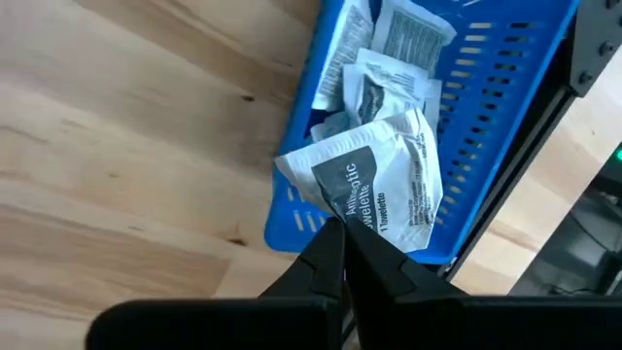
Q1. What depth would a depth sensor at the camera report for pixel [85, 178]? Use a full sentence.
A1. Pixel [85, 178] appears at a camera distance of 6.2in.

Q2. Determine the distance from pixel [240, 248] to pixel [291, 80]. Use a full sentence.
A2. The actual distance between pixel [240, 248] and pixel [291, 80] is close to 4.4in.

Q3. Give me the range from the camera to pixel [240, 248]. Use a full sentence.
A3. Pixel [240, 248] is at a depth of 8.1in.

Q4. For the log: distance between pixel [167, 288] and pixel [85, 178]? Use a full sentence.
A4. Measured point to point, pixel [167, 288] and pixel [85, 178] are 3.3in apart.

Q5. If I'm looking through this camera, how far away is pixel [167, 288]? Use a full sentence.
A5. Judging by eye, pixel [167, 288] is 7.8in from the camera.

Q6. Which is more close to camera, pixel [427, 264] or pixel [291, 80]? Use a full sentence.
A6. Weighing pixel [427, 264] against pixel [291, 80] for camera distance, the nearer is pixel [291, 80].

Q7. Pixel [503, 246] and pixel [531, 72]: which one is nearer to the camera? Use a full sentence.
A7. Of pixel [503, 246] and pixel [531, 72], the camera is closer to pixel [531, 72].

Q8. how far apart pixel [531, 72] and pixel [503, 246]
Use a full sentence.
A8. The straight-line distance between pixel [531, 72] and pixel [503, 246] is 7.0in.

